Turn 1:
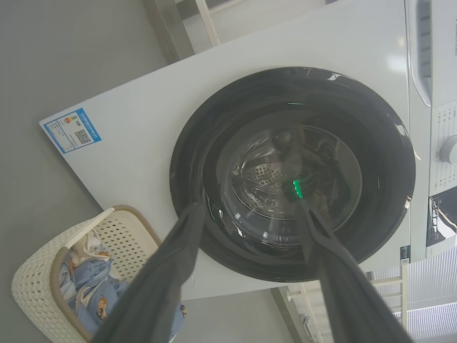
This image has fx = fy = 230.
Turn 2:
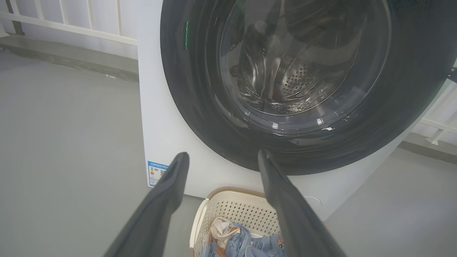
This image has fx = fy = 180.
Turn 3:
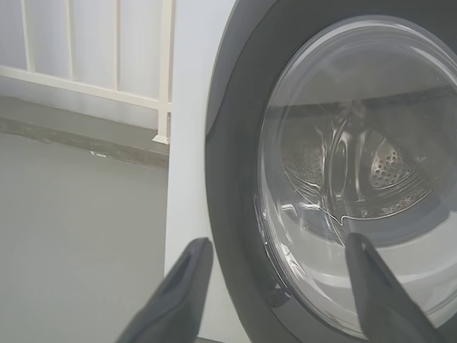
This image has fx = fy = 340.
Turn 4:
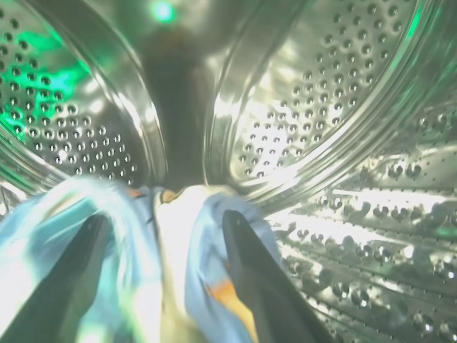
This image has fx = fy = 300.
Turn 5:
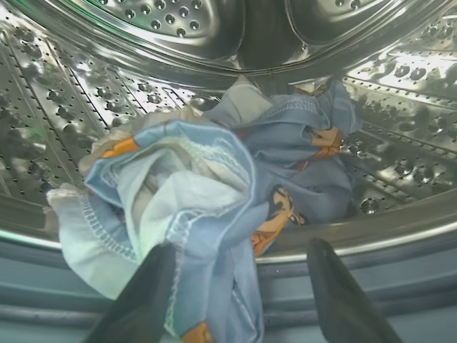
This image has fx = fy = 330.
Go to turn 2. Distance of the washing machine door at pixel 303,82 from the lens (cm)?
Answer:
The estimated depth of the washing machine door at pixel 303,82 from the camera is 38.5 cm.
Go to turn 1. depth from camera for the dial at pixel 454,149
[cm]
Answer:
The camera's distance to the dial at pixel 454,149 comes out to 38.8 cm.
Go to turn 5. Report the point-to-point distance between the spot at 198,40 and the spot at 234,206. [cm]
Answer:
Straight-line distance, the spot at 198,40 to the spot at 234,206: 31.0 cm.
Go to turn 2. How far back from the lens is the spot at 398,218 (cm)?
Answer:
The depth of the spot at 398,218 is 70.9 cm.
